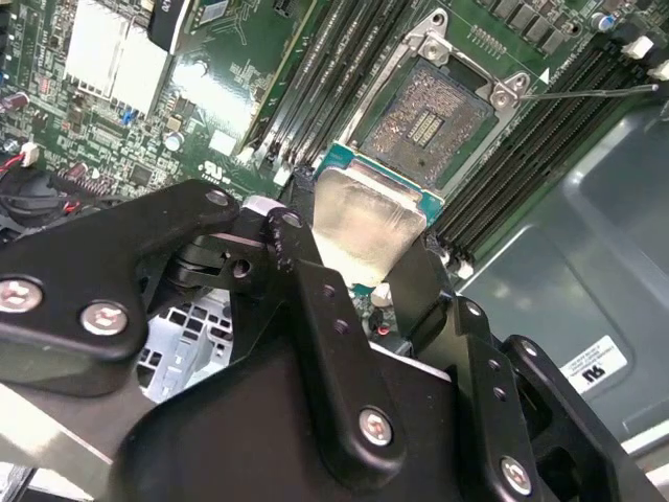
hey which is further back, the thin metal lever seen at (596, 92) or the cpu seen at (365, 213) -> the thin metal lever
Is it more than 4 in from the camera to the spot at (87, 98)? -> yes
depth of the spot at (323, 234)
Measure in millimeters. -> 149 mm
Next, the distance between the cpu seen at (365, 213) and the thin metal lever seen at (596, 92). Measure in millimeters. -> 162 mm
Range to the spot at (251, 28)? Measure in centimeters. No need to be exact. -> 21 cm
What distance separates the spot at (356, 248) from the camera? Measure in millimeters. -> 153 mm
